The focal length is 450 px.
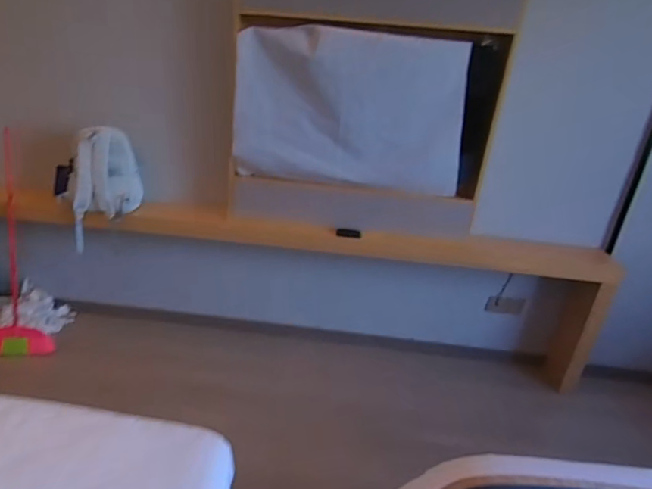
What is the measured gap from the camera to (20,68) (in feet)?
6.025

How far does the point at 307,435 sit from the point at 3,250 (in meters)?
1.849

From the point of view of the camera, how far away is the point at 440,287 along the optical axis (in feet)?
7.919

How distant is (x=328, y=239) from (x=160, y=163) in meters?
0.845

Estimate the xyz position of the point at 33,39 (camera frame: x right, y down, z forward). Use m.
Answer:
(-1.236, -0.866, 1.770)

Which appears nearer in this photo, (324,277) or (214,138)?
(214,138)

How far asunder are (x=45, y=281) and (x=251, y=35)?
1.751 metres

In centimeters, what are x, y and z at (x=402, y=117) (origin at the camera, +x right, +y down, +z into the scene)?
(30.6, -51.8, 186.4)

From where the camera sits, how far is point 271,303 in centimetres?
246.6

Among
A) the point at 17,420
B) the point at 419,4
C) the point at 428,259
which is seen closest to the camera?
the point at 17,420

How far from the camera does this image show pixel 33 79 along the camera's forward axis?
1.848 m

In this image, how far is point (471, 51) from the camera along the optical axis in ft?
5.692

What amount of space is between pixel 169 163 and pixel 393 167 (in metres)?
1.005

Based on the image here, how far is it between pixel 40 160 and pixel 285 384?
5.088 feet

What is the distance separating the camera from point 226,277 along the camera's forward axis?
238.1 centimetres

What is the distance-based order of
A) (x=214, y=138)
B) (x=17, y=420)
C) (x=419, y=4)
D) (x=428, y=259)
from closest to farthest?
(x=17, y=420) → (x=419, y=4) → (x=214, y=138) → (x=428, y=259)

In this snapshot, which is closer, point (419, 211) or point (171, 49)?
point (171, 49)

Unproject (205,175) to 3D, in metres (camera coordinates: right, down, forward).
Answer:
(-0.552, -0.316, 2.007)

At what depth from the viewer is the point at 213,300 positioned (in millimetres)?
2475

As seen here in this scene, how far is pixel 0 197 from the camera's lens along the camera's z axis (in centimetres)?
217.3

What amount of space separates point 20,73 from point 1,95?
0.177 m

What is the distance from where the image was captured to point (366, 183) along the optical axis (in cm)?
198.6

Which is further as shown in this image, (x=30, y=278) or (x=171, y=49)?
(x=30, y=278)
